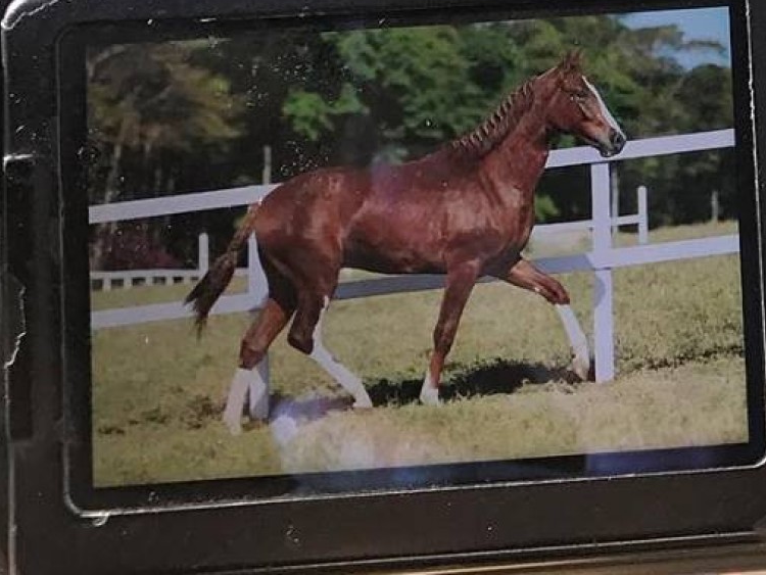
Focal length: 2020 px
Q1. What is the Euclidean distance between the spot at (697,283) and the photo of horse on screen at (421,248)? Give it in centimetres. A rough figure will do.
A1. 3 centimetres

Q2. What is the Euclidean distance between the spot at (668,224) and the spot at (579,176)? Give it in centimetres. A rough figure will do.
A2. 1 centimetre

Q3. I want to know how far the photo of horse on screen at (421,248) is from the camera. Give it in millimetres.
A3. 197 millimetres

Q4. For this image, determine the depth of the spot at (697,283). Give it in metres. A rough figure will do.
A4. 0.19 metres

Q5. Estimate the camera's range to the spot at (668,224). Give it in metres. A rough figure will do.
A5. 0.19 metres

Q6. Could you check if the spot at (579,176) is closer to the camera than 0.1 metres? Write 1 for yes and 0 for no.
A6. 0

